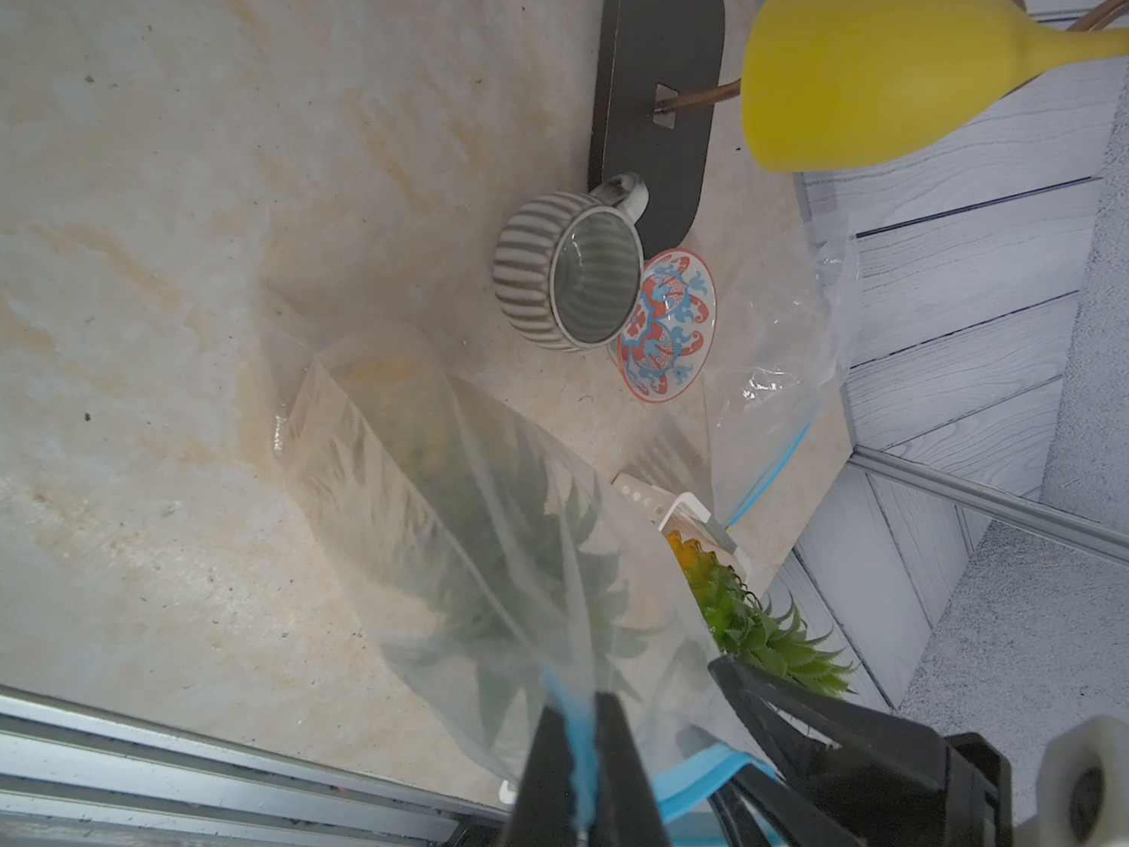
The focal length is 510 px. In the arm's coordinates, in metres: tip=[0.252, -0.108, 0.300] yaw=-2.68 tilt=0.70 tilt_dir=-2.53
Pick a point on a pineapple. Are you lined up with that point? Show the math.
Pineapple: pixel (749, 633)
Spot straight below the gripper: (255, 368)
Gap right in the image ≈ 0.318 m
Gap up in the image ≈ -0.256 m
Image right, in the arm's axes = (cos(yaw), sin(yaw)) = (cos(-2.68), sin(-2.68)) = (-0.895, -0.445)
Image up, in the arm's axes = (-sin(yaw), cos(yaw)) = (0.445, -0.895)
Move = gap right × image right + gap up × image up = 0.318 × (-0.895, -0.445) + (-0.256) × (0.445, -0.895) = (-0.399, 0.088) m
Target = tip + move = (0.252, -0.108) + (-0.399, 0.088) = (-0.147, -0.020) m
Distance to move = √((-0.399)² + 0.088²) = 0.409 m
Lined up (within 0.02 m)? 0.409 ≥ 0.02, so no
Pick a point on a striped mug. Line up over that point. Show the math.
Striped mug: pixel (587, 226)
Spot straight below the gripper: (255, 368)
Gap right in the image ≈ 0.195 m
Gap up in the image ≈ 0.072 m
Image right, in the arm's axes = (cos(yaw), sin(yaw)) = (cos(-2.68), sin(-2.68)) = (-0.895, -0.445)
Image up, in the arm's axes = (-sin(yaw), cos(yaw)) = (0.445, -0.895)
Move = gap right × image right + gap up × image up = 0.195 × (-0.895, -0.445) + 0.072 × (0.445, -0.895) = (-0.142, -0.151) m
Target = tip + move = (0.252, -0.108) + (-0.142, -0.151) = (0.110, -0.259) m
Distance to move = √((-0.142)² + (-0.151)²) = 0.207 m
Already lined up (within 0.02 m)? 0.207 ≥ 0.02, so no
